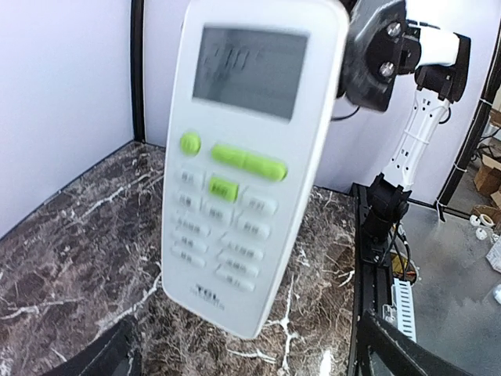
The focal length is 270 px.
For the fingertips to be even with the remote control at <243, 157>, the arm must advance 0.019 meters.
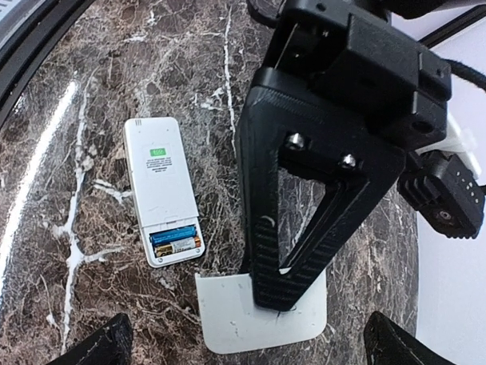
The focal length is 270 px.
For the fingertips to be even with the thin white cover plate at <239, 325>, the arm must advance 0.007 meters.
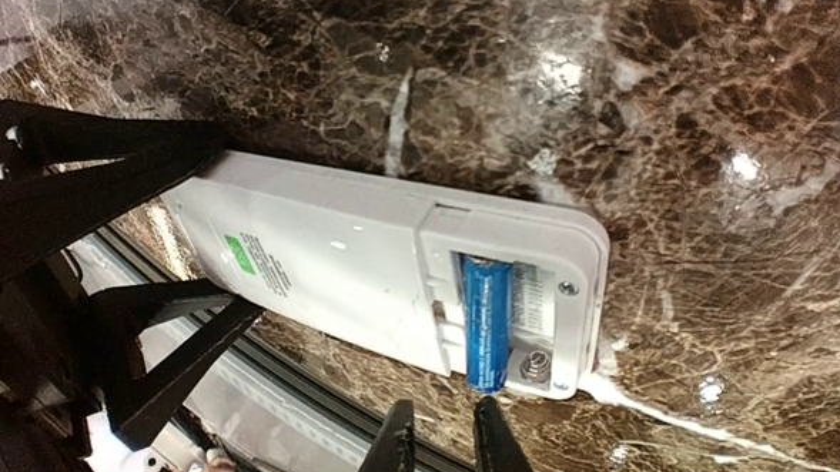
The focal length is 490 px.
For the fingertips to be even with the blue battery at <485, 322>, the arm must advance 0.015 meters.
